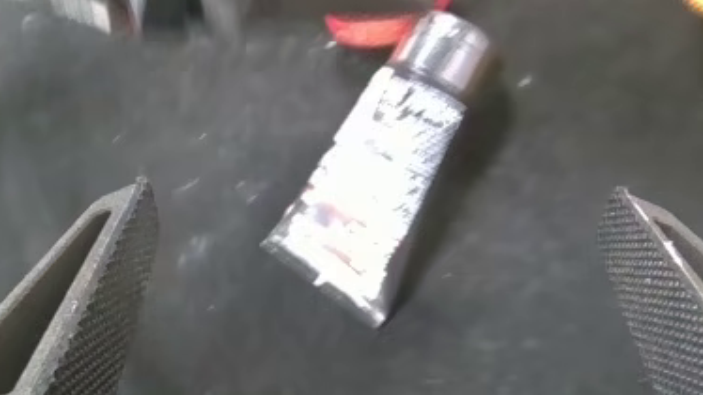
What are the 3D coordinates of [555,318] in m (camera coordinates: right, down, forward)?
(0.078, 0.047, 0.234)

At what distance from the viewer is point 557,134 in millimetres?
269

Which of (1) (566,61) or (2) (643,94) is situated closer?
(2) (643,94)

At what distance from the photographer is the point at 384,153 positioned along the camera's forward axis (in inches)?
10.38

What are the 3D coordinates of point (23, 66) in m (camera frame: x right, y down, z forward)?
(-0.256, -0.102, 0.474)

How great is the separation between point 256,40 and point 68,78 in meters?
0.161

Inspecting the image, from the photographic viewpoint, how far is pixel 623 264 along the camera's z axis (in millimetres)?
120

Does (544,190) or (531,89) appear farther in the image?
(531,89)

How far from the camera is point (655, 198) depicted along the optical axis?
240 millimetres

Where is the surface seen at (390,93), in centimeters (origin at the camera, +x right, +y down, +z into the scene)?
(1.6, -4.4, 26.6)

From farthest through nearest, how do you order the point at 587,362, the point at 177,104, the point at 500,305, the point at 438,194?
the point at 177,104, the point at 438,194, the point at 500,305, the point at 587,362

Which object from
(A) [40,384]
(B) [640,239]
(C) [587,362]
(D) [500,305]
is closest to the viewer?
(A) [40,384]

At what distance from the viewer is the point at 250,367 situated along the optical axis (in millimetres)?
276

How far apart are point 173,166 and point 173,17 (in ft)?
0.613

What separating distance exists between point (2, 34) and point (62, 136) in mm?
164

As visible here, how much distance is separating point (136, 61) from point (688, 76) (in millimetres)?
331

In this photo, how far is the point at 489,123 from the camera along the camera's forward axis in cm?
28.5

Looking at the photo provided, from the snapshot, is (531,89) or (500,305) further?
(531,89)

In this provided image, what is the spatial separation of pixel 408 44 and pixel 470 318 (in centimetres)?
11.9

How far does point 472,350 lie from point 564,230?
6.1 centimetres

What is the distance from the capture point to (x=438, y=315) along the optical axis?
0.253 metres

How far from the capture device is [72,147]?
0.404 metres

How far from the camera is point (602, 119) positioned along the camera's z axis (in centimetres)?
26.4
